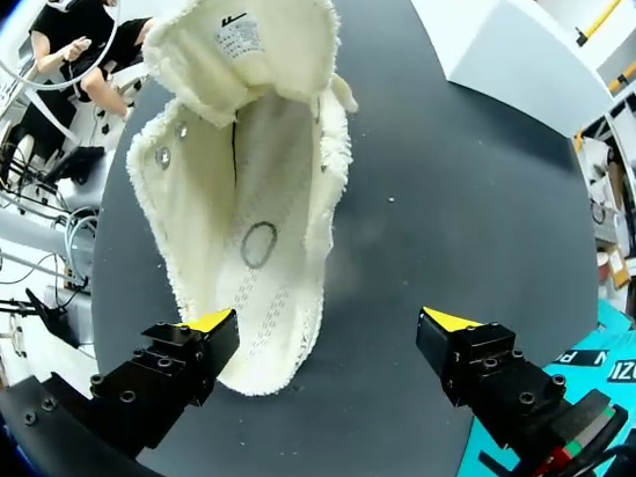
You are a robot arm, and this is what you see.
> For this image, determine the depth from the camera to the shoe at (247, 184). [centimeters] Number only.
17.4
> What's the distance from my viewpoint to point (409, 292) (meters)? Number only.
0.174
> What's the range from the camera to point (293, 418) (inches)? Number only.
6.0
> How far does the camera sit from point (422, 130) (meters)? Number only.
0.202
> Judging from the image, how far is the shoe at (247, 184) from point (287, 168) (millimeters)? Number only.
33
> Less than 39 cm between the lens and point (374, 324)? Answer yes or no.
Yes.
